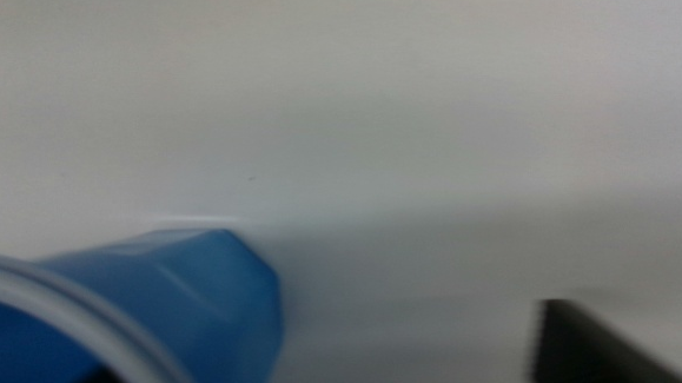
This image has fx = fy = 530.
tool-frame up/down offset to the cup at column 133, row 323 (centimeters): 1.4 up
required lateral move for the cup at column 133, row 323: left
